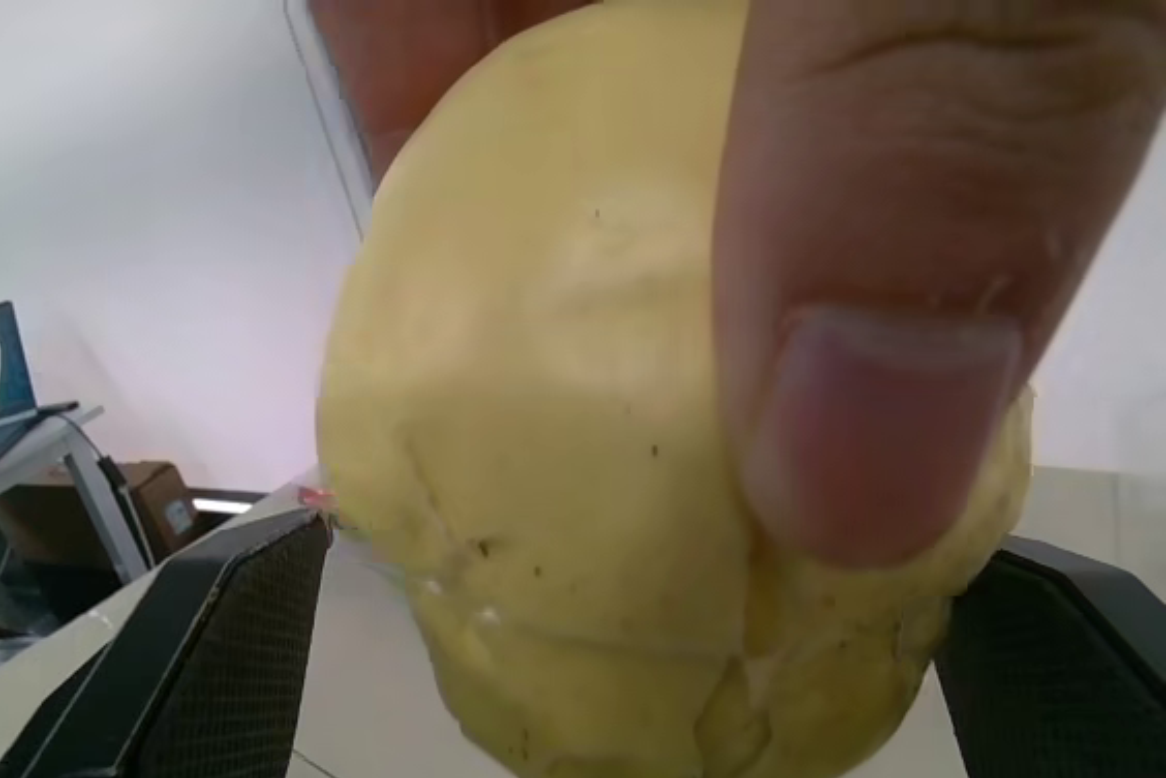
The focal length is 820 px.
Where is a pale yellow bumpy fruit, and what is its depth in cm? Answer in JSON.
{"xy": [672, 677], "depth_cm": 6.3}
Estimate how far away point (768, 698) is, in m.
0.066
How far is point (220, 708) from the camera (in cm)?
7.0
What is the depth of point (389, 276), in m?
0.069
